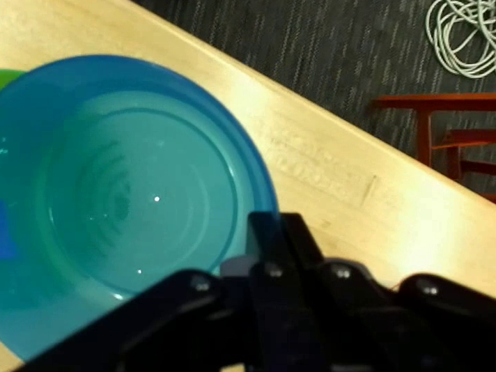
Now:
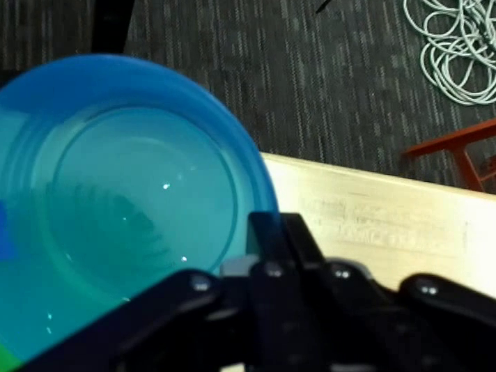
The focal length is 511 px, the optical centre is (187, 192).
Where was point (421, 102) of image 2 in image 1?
[410, 55]
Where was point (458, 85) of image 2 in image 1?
[452, 50]
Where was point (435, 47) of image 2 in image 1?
[446, 3]
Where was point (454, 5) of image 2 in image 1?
out of view
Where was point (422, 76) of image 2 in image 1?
[422, 29]
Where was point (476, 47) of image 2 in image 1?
[485, 17]
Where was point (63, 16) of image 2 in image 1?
out of view
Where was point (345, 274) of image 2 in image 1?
on the gripper
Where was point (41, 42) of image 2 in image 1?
out of view
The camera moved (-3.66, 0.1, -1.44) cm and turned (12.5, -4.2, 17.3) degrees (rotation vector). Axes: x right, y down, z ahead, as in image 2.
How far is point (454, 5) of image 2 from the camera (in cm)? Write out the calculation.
Match in image 1: out of view, so can't triangulate
Estimated depth ≈ 165.1 cm
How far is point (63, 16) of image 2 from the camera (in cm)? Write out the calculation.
Match in image 1: out of view, so can't triangulate
Estimated depth ≈ 133.7 cm
